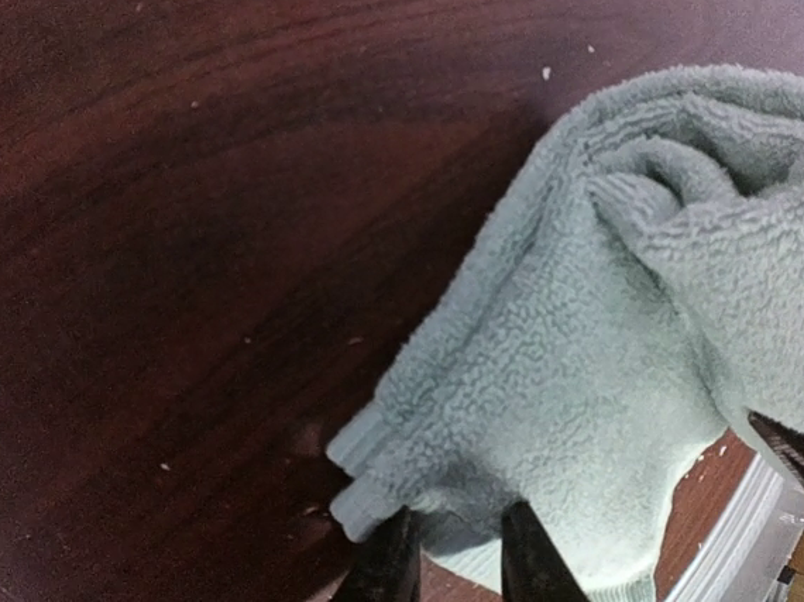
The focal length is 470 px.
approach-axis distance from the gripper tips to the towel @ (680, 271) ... 8 millimetres
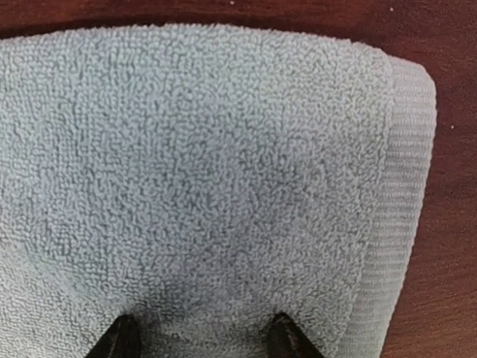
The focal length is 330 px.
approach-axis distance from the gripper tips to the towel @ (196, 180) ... 10 millimetres
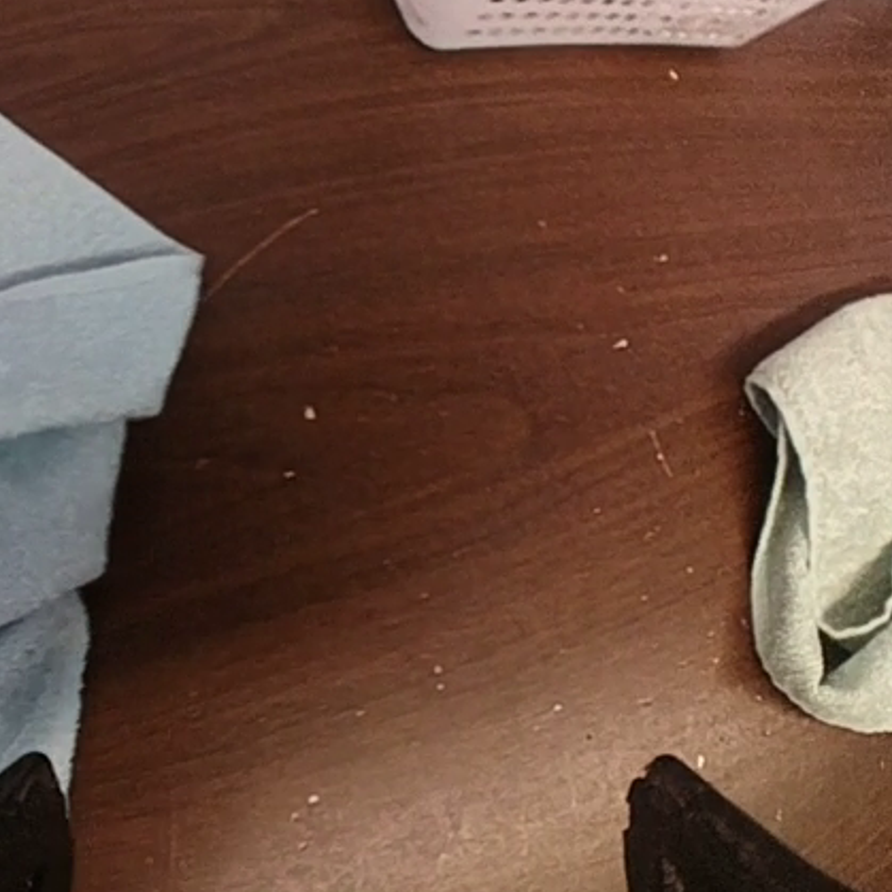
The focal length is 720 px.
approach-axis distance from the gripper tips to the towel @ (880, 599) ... 120 millimetres
